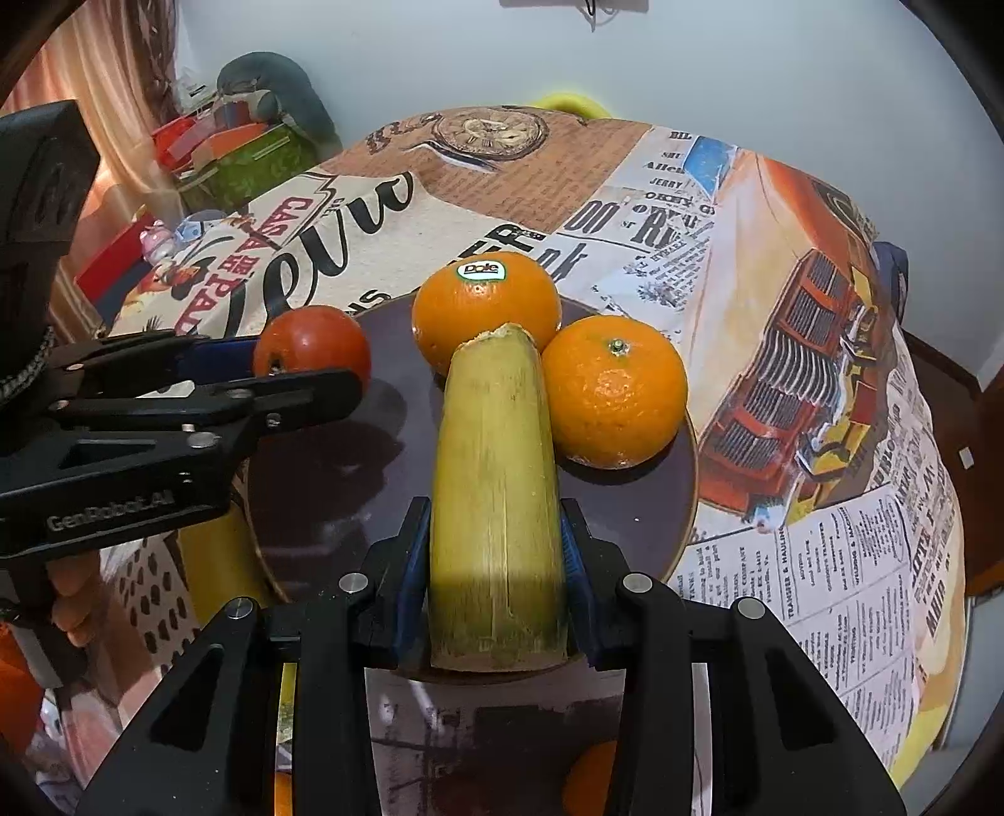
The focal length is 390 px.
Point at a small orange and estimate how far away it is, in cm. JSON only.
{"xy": [472, 295], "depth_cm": 14.5}
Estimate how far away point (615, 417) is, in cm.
13.0
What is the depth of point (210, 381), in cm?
13.2
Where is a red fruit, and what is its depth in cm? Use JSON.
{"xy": [308, 338], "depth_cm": 12.6}
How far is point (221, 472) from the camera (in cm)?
6.8
